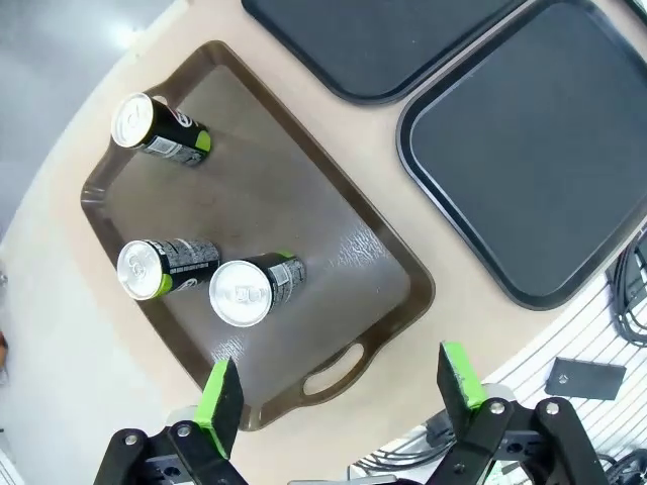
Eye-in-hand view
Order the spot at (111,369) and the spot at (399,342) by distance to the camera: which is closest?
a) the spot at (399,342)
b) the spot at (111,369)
a) the spot at (399,342)
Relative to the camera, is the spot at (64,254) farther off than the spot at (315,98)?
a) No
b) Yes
b) Yes
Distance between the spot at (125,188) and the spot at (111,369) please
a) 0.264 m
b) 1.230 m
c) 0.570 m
a) 0.264 m
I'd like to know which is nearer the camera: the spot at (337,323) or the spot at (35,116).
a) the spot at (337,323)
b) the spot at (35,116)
a) the spot at (337,323)
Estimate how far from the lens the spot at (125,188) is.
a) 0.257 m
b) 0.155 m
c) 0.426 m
c) 0.426 m
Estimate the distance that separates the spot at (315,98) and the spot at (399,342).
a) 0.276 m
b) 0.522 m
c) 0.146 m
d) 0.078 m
a) 0.276 m
